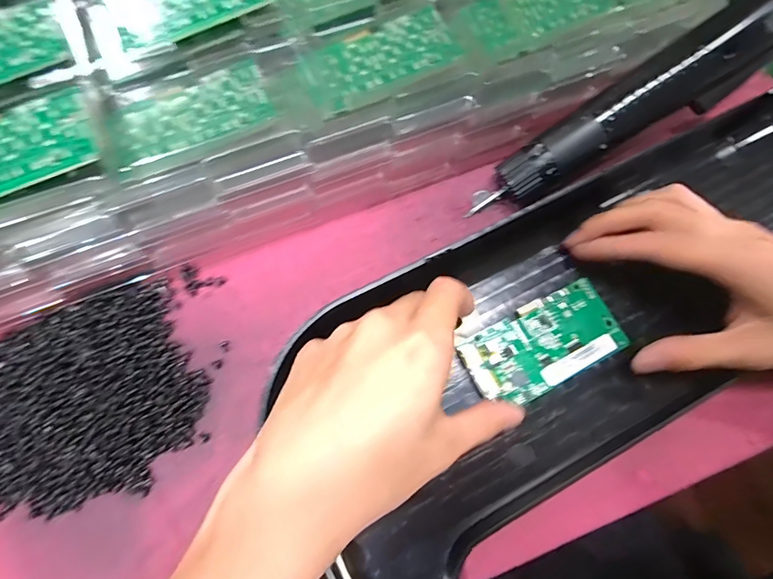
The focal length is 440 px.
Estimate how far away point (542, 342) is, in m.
0.260
